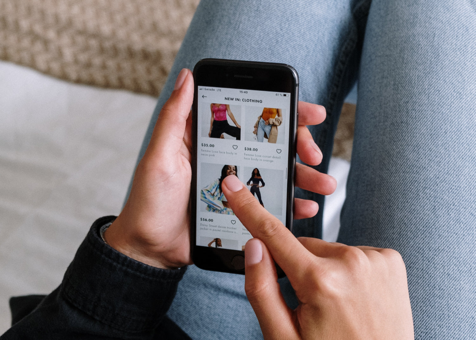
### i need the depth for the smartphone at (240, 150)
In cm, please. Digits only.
31

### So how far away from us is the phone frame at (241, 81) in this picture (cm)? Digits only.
31

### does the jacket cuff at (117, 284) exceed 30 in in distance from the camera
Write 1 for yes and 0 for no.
0

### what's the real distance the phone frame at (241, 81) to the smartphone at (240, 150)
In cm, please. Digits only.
4

